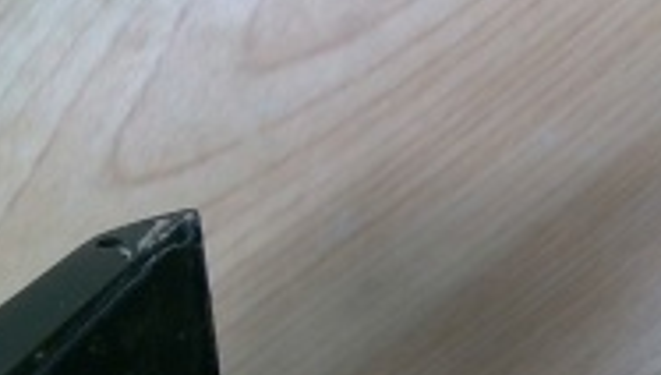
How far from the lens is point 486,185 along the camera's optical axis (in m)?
0.12

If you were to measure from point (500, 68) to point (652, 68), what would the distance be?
2.3 centimetres

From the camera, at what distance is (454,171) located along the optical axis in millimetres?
121

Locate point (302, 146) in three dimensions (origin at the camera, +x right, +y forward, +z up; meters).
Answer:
(-0.004, 0.127, 0.006)

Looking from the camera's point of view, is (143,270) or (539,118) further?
(539,118)

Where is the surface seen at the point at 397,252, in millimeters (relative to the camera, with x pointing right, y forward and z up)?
(11, 126, -11)

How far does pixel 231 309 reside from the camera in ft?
0.45

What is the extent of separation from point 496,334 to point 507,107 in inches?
1.48

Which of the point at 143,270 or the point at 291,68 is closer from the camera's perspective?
the point at 143,270

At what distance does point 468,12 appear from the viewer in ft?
0.38

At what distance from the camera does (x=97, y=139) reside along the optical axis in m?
0.14

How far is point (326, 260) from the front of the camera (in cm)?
13.0

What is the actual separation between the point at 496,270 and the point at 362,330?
2.5 centimetres

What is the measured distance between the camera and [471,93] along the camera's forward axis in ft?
0.39

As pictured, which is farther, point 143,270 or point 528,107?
point 528,107

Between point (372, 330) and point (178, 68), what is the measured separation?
0.171 feet

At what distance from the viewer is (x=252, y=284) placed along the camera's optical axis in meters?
0.13

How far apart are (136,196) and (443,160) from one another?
0.05 metres

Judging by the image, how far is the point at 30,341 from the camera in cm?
7.1

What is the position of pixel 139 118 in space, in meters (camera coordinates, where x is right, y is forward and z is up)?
(-0.029, 0.132, 0.011)

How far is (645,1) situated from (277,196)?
0.07 meters
